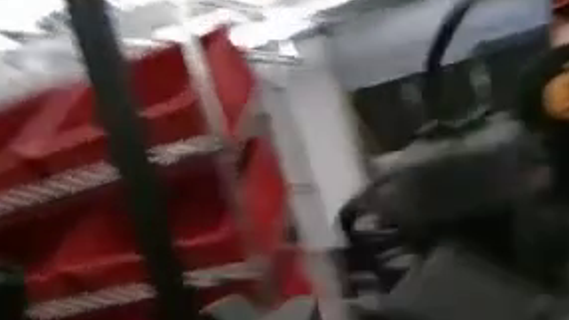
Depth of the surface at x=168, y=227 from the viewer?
72.1 cm
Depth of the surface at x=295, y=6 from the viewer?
490.4 cm
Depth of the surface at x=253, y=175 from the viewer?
202.8 cm
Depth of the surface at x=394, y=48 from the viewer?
471.0 cm
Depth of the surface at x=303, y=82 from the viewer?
458.0 cm
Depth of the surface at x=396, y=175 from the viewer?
26.8 cm
